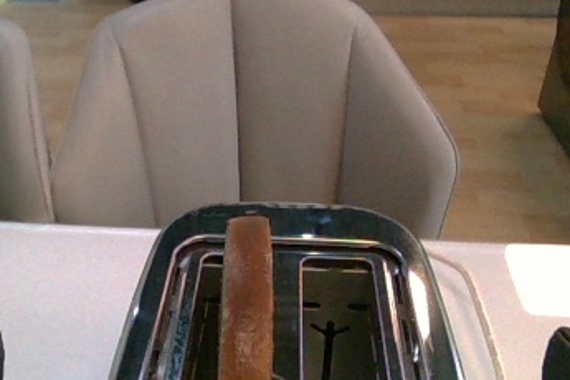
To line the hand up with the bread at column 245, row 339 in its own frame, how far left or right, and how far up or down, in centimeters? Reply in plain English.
To center the bread at column 245, row 339 on the tool axis, the gripper moves 0.2 cm to the right and 9.8 cm down.
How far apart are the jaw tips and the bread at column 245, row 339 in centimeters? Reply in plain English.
The Euclidean distance from the gripper fingertips to the bread at column 245, row 339 is 14.8 cm.
